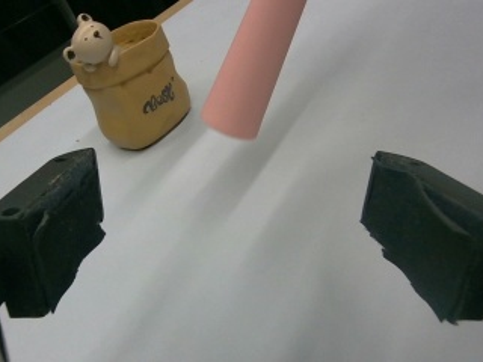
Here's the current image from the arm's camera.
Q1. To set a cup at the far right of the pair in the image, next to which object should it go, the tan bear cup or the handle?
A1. the handle

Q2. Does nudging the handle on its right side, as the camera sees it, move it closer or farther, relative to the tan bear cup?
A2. closer

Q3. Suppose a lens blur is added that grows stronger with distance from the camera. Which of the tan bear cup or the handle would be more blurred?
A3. the tan bear cup

